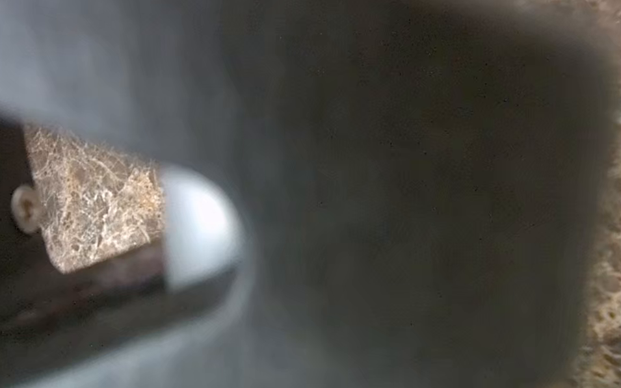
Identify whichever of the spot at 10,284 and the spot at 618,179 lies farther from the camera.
spot at 618,179
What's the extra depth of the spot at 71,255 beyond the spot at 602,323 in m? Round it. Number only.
0.11
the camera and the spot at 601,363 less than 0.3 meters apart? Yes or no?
Yes.
